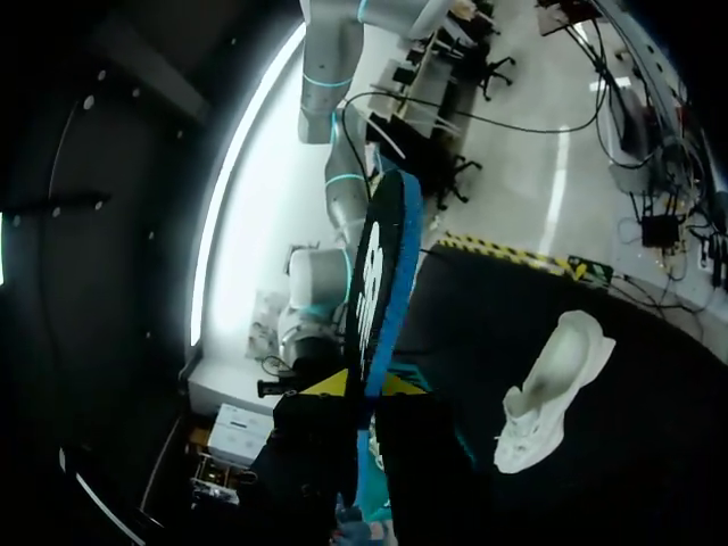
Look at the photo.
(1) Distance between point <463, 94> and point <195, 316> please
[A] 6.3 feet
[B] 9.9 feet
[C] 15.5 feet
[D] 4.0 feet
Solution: [C] 15.5 feet
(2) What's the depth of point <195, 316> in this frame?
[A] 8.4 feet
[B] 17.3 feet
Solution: [A] 8.4 feet
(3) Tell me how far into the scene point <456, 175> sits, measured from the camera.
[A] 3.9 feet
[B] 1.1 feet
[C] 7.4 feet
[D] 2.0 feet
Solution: [C] 7.4 feet
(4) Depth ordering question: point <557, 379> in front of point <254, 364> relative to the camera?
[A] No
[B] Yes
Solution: [B] Yes
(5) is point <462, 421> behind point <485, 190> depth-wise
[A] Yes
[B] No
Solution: [B] No
